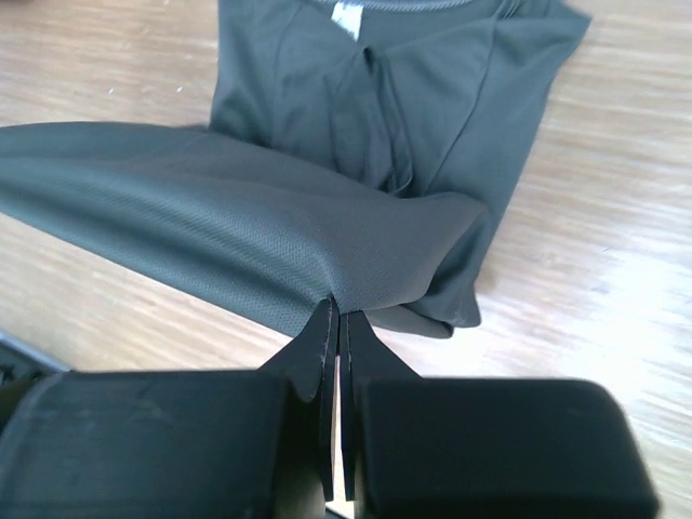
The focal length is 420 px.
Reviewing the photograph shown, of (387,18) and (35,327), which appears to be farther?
(35,327)

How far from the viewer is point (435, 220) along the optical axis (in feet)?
0.706

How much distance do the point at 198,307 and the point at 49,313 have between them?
0.693 ft

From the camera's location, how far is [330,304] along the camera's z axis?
0.134 meters

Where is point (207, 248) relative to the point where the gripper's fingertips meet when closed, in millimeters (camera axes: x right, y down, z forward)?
(-51, -22, 14)

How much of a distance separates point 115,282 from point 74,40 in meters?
0.231

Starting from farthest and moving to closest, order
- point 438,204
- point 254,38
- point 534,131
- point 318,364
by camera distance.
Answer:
1. point 254,38
2. point 534,131
3. point 438,204
4. point 318,364

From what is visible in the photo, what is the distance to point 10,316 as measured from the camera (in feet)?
1.608

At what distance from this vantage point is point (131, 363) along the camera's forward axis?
16.69 inches

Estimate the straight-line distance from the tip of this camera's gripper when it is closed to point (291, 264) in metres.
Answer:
0.023

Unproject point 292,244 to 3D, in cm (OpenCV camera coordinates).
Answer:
(-1.9, -0.5, 14.9)

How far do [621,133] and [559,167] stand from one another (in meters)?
0.036

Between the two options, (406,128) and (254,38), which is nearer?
(406,128)

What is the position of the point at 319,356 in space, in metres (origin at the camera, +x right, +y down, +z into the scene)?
(-0.006, 0.021, 0.091)

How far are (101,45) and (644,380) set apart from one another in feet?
1.649

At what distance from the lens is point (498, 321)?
0.932ft

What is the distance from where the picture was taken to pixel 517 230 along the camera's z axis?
0.893ft

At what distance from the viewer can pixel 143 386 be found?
0.034m

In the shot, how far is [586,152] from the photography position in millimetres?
252

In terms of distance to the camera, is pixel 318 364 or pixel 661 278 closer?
pixel 318 364

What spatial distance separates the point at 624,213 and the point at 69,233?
29.2 cm

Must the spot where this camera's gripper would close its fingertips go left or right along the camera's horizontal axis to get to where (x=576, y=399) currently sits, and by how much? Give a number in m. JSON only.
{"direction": "right", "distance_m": 0.021}

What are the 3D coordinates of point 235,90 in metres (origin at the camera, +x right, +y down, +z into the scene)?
(-0.087, -0.131, 0.328)

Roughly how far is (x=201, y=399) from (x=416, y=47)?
294mm

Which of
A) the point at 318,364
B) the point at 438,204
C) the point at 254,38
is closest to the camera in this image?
the point at 318,364

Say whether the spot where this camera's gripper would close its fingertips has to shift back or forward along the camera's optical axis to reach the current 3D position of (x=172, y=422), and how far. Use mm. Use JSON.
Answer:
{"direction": "back", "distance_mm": 117}

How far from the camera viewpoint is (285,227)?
152 mm
